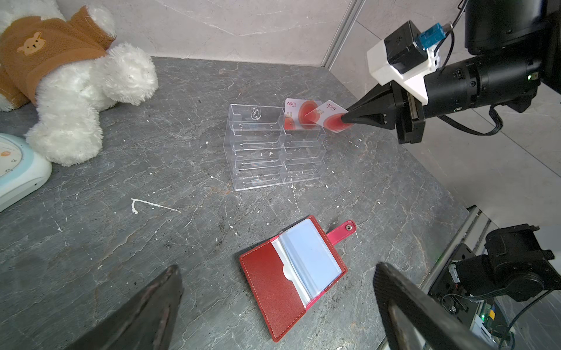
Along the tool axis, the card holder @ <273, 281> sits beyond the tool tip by 11.8 cm.
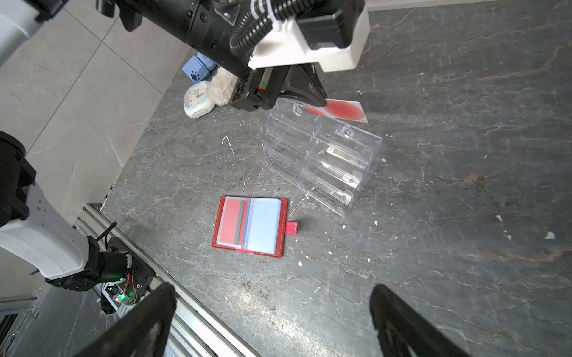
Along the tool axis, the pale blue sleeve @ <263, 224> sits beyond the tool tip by 25.1 cm.
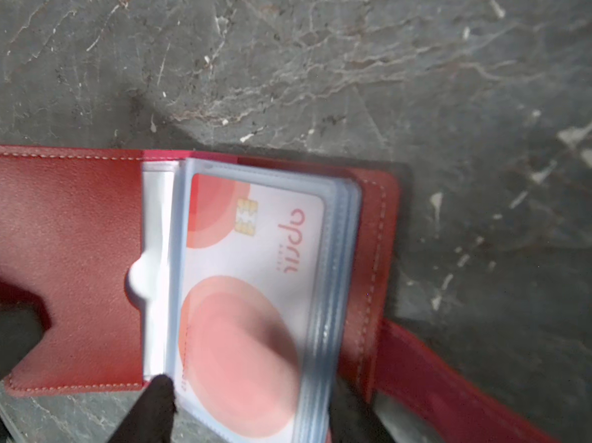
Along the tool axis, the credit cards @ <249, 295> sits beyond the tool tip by 2.6 cm.
